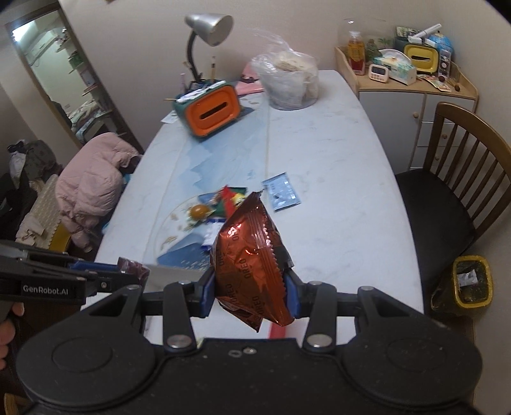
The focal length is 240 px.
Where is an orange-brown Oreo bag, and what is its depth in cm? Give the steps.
Position in the image: (249, 257)
Opposite edges: (214, 268), (289, 256)
Apparent span = sqrt((289 - 214)^2 + (268 - 256)^2) = 76 px
Real span ≈ 4.2 cm
Depth = focal length * real span / apparent span = 240 * 4.2 / 76 = 13.3 cm
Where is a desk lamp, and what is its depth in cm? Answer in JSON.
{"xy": [213, 28], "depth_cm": 61.1}
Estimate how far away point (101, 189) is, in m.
0.984
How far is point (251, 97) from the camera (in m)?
0.865
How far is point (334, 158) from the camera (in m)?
0.562
